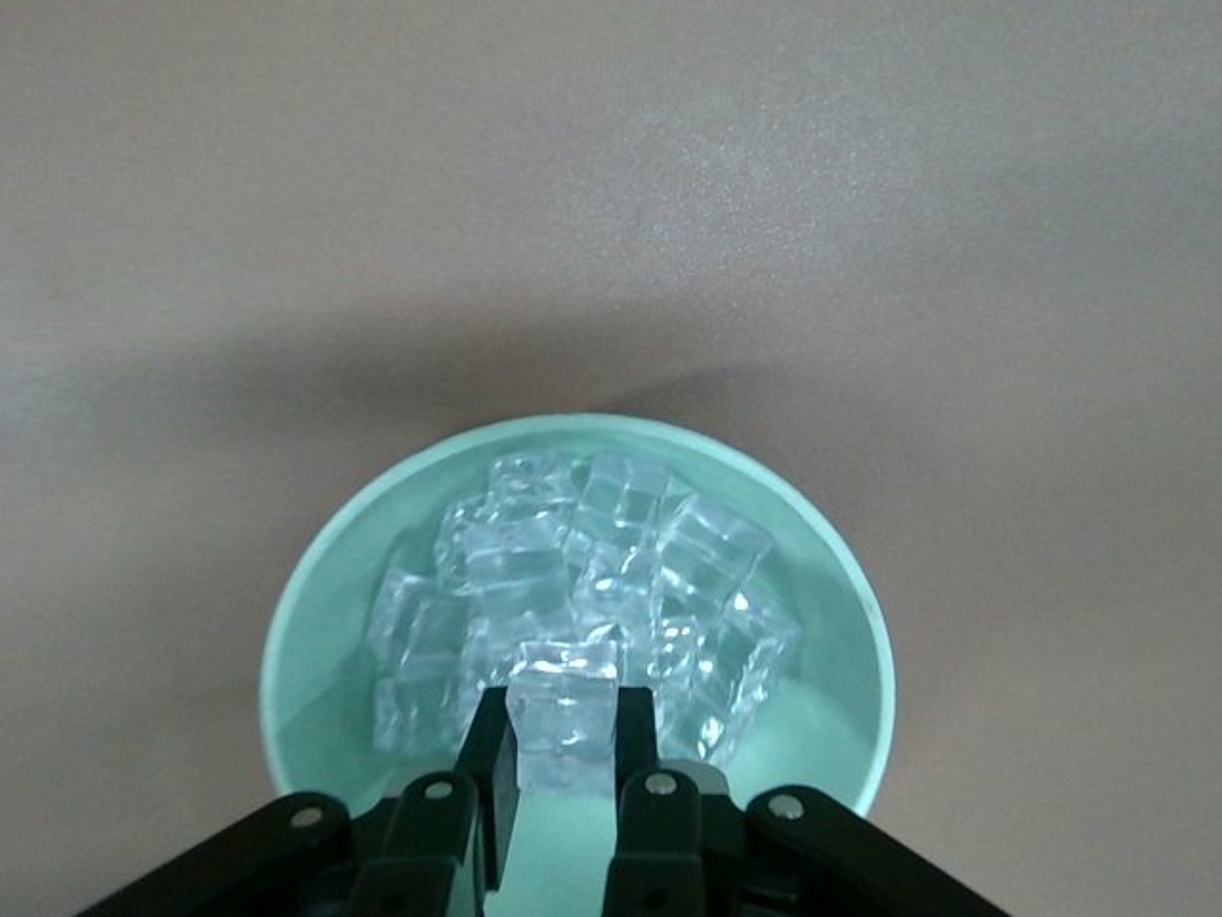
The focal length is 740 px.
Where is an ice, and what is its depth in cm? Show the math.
Location: (711, 549)
Edge pixels: (664, 607), (733, 513)
Size in pixels = √((733 - 664)² + (607 - 513)²) = 117 px
Actual size ≈ 2.9 cm
Depth = focal length · actual size / size in pixels = 740 · 2.9 / 117 = 18.3 cm
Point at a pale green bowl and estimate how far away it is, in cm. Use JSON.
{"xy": [821, 734], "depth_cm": 17.3}
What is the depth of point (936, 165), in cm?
18.1
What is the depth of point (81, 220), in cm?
18.2
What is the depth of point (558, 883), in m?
0.19
